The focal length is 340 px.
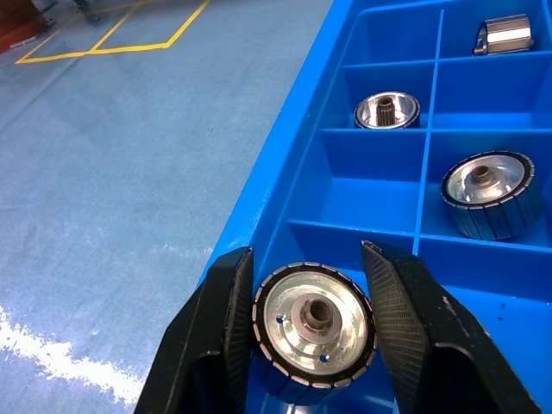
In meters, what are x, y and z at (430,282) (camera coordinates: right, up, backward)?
(0.035, -0.016, -0.075)

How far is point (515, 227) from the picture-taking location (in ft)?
0.489

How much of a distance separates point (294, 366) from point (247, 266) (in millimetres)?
31

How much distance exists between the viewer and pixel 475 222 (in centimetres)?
15.2

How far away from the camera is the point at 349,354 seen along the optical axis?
3.74 inches

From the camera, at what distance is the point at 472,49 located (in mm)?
215

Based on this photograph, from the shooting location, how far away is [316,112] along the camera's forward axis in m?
0.179

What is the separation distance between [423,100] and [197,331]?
0.196 meters

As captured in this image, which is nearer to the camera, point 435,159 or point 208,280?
point 208,280

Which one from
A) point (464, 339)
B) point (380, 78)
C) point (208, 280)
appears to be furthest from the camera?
point (380, 78)

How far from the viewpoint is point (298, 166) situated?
0.529 ft

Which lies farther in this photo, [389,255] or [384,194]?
[384,194]

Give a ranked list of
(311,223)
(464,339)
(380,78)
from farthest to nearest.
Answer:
(380,78) → (311,223) → (464,339)

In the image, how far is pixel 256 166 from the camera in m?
0.150

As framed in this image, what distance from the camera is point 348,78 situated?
21.1 cm

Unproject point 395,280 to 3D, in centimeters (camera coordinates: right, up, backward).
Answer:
(2.9, -1.7, -8.1)

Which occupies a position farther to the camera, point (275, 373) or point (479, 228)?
point (479, 228)

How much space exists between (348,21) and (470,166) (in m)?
0.121

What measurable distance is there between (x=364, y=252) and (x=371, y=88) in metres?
0.136

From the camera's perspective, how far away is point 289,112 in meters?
0.169

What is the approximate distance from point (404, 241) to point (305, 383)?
0.270 ft

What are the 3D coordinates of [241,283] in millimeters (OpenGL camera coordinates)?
(-9, -19, -90)

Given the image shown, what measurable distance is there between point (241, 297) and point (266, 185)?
0.063 metres
